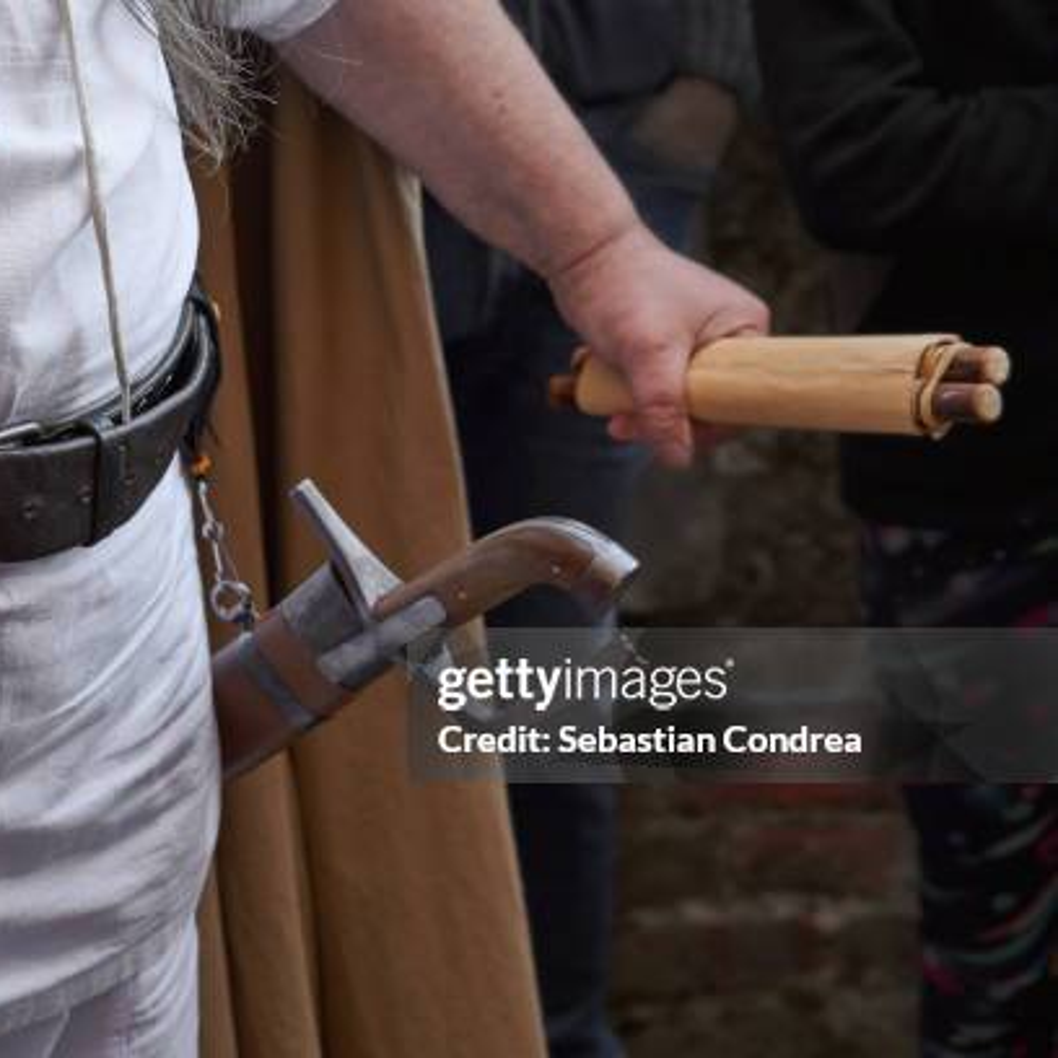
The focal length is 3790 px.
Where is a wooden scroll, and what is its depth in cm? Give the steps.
Position in the image: (820, 382)
Endpoints: (551, 387), (1007, 377)
Apparent size = √((1007 − 551)² + (387 − 377)²) = 456 px
True size ≈ 23.9 cm
Distance = focal length × true size ÷ apparent size = 3790 × 23.9 ÷ 456 = 198.6 cm
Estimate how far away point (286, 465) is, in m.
2.36
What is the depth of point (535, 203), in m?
2.17
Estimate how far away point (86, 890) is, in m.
1.91
